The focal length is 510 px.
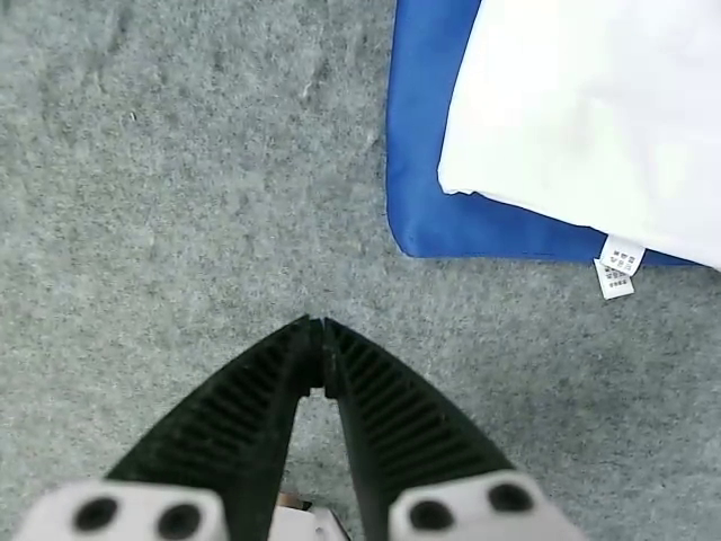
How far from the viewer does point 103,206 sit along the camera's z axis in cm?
23.8

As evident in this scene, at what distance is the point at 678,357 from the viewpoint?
26.4cm

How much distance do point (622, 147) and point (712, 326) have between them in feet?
0.430

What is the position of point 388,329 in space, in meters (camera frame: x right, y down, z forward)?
(0.017, 0.033, 0.256)

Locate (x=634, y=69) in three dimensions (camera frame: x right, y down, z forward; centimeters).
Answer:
(10.1, -7.0, 18.4)

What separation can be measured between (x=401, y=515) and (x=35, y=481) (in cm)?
29.9

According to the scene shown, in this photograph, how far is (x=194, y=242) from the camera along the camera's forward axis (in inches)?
9.57

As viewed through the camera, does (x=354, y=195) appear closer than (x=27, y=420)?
Yes

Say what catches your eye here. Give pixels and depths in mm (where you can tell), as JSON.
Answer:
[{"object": "folded blue shirt", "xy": [423, 209], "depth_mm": 211}, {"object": "small white label", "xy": [614, 274]}, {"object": "folded white shirt", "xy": [597, 102], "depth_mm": 183}]

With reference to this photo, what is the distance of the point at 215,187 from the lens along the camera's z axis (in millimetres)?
234

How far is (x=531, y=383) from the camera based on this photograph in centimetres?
26.8

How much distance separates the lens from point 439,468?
8.5 centimetres

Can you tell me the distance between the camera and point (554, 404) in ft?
0.893

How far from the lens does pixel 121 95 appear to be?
0.222 meters

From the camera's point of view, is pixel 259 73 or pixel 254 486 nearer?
pixel 254 486

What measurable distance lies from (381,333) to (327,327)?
5.05 inches

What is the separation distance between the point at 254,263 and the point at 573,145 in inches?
5.80

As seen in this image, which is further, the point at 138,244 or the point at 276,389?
the point at 138,244
